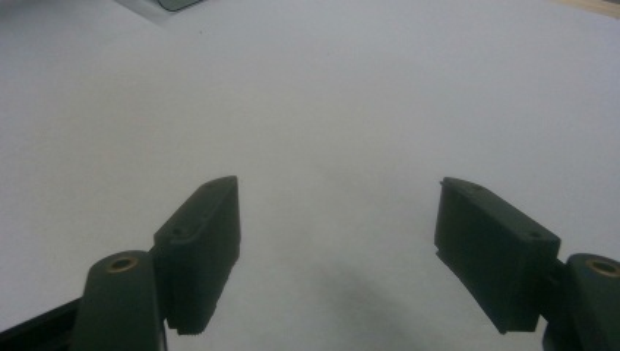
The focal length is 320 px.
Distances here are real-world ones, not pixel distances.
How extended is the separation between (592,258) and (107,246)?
18.2cm

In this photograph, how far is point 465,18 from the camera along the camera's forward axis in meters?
0.289

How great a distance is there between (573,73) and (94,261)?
0.334m

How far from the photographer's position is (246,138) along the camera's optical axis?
0.651 feet

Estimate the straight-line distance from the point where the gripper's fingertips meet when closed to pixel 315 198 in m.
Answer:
0.059

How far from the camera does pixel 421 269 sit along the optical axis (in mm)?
146

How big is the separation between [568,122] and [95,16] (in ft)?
1.305

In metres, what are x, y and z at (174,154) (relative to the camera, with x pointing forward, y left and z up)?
(0.190, 0.081, 0.013)

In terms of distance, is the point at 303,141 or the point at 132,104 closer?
the point at 303,141

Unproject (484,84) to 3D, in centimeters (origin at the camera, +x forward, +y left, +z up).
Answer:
(23.0, -12.8, 6.6)

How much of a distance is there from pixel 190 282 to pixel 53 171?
0.170 m

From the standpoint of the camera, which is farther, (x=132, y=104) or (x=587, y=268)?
(x=132, y=104)

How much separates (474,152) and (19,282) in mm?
244

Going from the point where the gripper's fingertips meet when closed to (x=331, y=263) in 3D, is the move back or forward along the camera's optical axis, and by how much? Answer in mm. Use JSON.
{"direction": "forward", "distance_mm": 36}

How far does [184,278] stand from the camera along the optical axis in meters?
0.068

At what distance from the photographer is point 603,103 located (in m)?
0.217

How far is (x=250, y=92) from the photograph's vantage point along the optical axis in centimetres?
22.5

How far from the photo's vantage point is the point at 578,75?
0.236 metres

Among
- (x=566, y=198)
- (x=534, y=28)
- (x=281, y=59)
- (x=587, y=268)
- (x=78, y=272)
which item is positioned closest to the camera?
(x=587, y=268)

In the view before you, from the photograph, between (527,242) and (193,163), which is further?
(193,163)

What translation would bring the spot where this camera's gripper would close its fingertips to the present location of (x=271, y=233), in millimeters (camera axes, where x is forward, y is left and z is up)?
(46, 28, -22)

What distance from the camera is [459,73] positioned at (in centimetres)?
23.8

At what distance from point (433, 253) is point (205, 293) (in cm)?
11.5

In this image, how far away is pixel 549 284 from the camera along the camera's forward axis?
0.219 ft

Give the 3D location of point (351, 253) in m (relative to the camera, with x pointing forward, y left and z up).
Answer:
(0.151, -0.020, -0.037)

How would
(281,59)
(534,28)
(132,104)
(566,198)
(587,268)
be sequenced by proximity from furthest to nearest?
(534,28)
(281,59)
(132,104)
(566,198)
(587,268)

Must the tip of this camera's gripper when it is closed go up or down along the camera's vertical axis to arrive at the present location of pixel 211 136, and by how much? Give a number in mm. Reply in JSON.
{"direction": "up", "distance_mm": 31}
